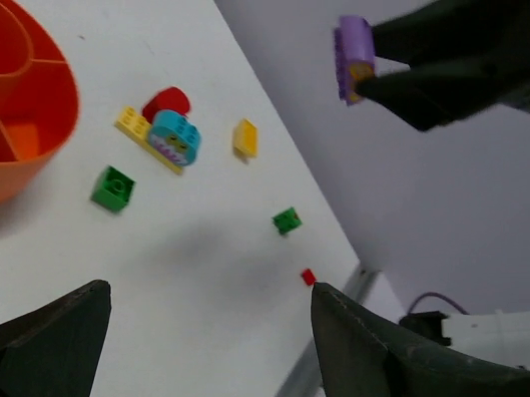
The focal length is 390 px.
The sideways correction needed to align the end effector with the purple plastic brick located at [354, 34] is 3.4 inches to the right.
